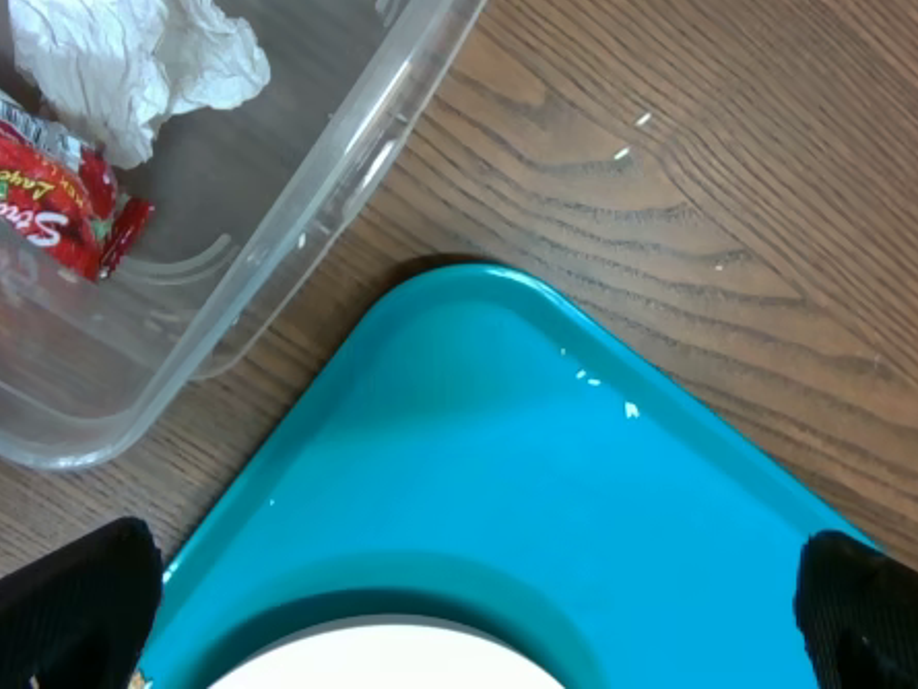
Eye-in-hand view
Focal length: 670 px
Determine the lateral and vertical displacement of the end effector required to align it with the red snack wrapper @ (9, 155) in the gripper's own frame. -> Go 13.5cm left and 3.1cm up.
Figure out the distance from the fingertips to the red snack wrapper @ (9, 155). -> It measures 18.4cm.
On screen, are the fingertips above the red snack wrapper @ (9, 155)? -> No.
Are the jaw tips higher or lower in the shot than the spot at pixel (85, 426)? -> In the shot, the jaw tips appear lower than the spot at pixel (85, 426).
